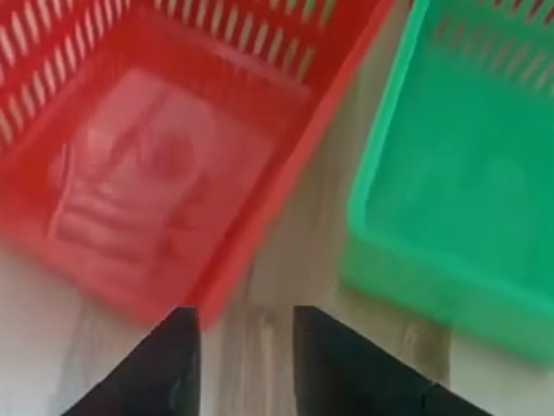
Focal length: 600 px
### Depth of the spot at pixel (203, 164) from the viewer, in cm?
23.6 cm

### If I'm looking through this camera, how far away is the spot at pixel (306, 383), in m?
0.094 m

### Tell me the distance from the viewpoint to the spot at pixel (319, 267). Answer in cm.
22.7 cm

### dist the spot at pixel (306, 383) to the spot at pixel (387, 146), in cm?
17.9 cm

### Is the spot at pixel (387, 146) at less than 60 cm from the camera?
Yes

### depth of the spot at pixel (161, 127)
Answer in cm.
24.0 cm

